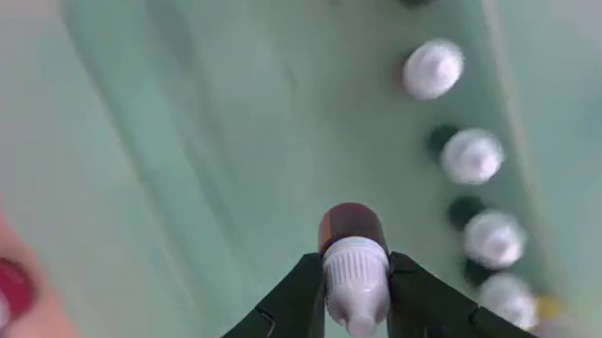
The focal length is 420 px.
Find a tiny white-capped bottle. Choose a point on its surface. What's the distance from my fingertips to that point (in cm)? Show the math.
Where the fingertips would meet: at (362, 276), depth ≈ 10.9 cm
Tiny white-capped bottle: at (434, 64), depth ≈ 13.6 cm
Ahead = object depth - fingertip depth = 13.6 - 10.9 = 2.7 cm
Right of the fingertips ≈ 2.6 cm
Down from the fingertips ≈ -6.4 cm
Distance = √(ahead² + right² + down²) = √(2.7² + 2.6² + (-6.4)²) = 7.4 cm
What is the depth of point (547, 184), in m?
0.189
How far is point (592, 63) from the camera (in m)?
0.175
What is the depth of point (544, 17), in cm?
17.0
